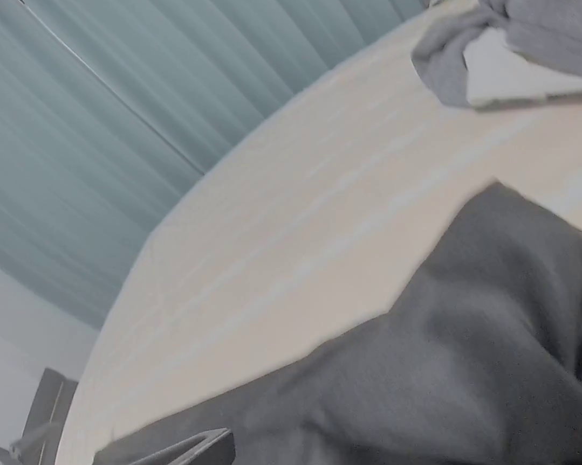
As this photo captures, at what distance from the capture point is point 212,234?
45.7cm

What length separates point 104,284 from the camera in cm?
182.9

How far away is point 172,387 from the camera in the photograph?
0.240m

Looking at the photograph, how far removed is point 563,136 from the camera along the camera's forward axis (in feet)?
0.400

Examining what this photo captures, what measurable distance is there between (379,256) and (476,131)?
0.128 metres

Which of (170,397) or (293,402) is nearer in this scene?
(293,402)

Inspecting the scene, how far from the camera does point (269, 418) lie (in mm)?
135

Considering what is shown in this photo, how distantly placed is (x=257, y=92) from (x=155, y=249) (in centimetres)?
83.3

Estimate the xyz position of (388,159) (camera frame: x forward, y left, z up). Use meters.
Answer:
(0.235, -0.082, 0.066)

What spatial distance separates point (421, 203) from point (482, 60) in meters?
0.139

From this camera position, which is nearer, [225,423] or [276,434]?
[276,434]

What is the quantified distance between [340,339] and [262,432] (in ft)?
0.231

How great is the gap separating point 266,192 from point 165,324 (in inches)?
8.86

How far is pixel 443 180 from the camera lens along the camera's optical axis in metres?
0.168

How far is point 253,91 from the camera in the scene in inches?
50.30

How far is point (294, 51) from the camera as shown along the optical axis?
1.185 meters

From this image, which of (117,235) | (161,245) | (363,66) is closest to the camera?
(363,66)

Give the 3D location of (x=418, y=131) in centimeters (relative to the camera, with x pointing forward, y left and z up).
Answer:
(23.6, -11.1, 9.6)

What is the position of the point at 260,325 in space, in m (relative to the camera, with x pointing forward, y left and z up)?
(0.201, 0.024, -0.067)

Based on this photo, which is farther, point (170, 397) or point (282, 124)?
point (282, 124)

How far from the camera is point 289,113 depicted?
2.547 ft

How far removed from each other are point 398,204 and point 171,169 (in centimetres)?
148.2

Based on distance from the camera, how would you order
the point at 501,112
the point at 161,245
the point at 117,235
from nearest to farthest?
the point at 501,112, the point at 161,245, the point at 117,235
